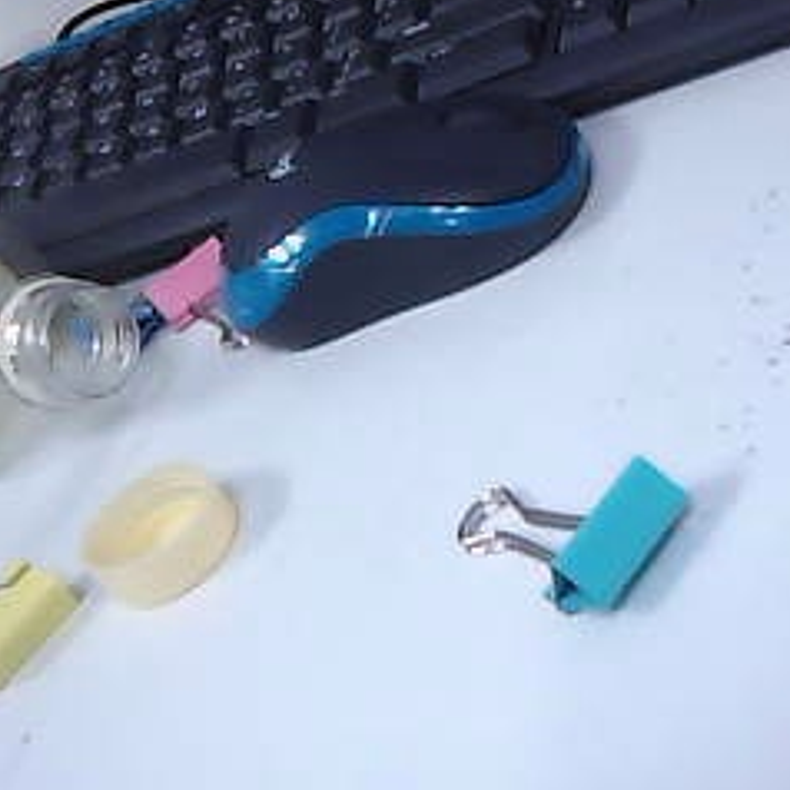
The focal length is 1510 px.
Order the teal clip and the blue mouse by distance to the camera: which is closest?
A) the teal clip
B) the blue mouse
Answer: A)
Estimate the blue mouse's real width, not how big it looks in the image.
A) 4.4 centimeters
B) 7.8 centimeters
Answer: A)
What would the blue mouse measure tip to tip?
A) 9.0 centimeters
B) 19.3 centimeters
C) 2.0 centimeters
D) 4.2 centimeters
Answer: A)
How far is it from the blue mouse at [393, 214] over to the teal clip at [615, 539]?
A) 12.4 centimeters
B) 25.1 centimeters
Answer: A)
